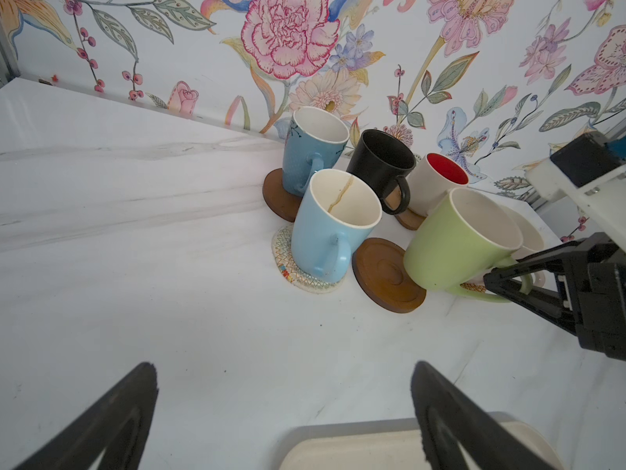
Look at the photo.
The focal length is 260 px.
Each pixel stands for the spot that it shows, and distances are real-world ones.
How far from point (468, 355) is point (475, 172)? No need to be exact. about 510 millimetres
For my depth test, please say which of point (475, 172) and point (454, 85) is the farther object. point (475, 172)
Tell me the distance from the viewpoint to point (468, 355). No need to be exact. about 363 millimetres
